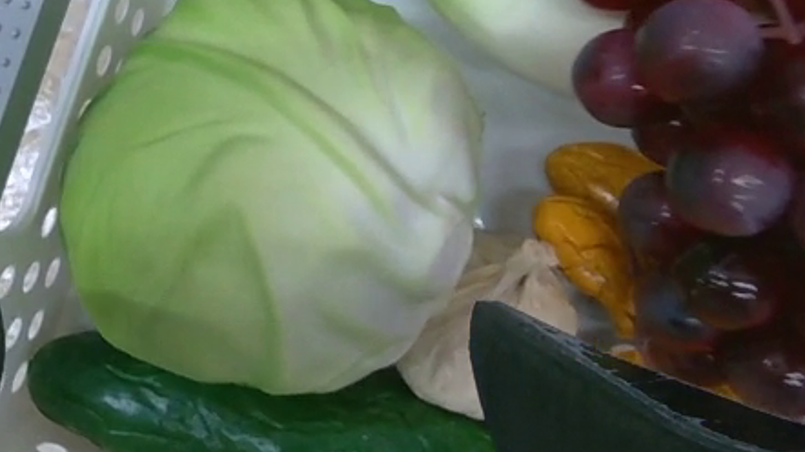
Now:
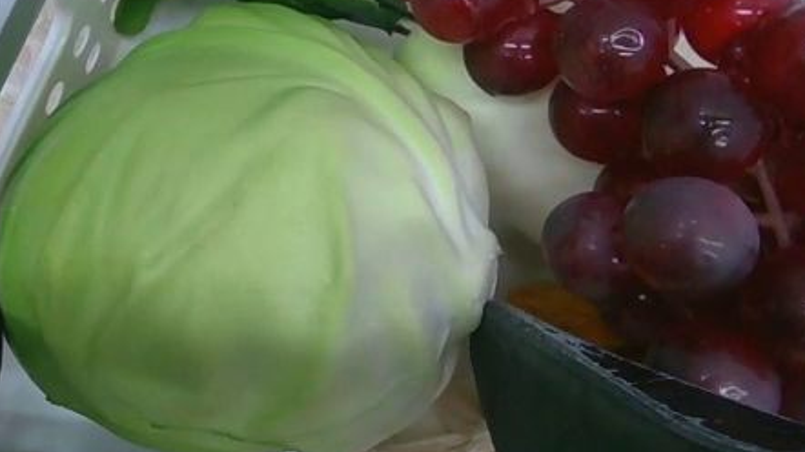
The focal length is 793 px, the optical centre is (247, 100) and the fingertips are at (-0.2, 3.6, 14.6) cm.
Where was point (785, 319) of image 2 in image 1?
[791, 110]
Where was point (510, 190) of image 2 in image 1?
[542, 51]
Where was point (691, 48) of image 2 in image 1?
out of view
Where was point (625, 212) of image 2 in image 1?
[637, 38]
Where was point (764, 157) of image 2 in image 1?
out of view
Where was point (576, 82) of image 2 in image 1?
out of view
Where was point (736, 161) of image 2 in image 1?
out of view
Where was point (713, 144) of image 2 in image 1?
out of view
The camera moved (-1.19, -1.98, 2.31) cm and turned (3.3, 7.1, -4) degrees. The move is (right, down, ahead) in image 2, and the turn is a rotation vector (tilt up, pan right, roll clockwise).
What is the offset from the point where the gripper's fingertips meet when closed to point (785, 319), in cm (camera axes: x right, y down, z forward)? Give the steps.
In image 1: (791, 110)
Lens distortion: small
Without the rotation = (791, 110) rotated by (-3.3, -7.1, 4) degrees = (655, 186)
Shift in y = 186 - 319 = -133 px
Pixels from centre = 186 - 100 = 86 px
Depth = (focal length · move down - pixels from centre · move ahead) / shift = (793 · (-1.98) - 86 · 2.31) / (-133) = (-1570.14 - 198.66) / (-133) = -1768.8 / (-133) = 13.3 cm
Right of the camera ≈ 9.2 cm
Down from the camera ≈ 3.7 cm
From the fingertips = (right, down, depth) - fingertips = (9.2, 3.7, 13.3) - (-0.2, 3.6, 14.6) = (9.4, 0.1, -1.3) cm
Would the fingertips close on that exact spot? no
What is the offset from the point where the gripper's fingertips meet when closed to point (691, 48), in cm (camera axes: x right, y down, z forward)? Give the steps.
In image 1: out of view, so can't triangulate
Depth by eye ≈ 15.0 cm
Right of the camera = (x - centre x) · depth / focal length = (691 - 247) · 15.0 / 793 = 8.4 cm
Down from the camera = (y - centre y) · depth / focal length = (48 - 100) · 15.0 / 793 = -1.0 cm
From the fingertips = (right, down, depth) - fingertips = (8.4, -1.0, 15.0) - (-0.2, 3.6, 14.6) = (8.6, -4.6, 0.4) cm
Would the fingertips close on that exact spot? no
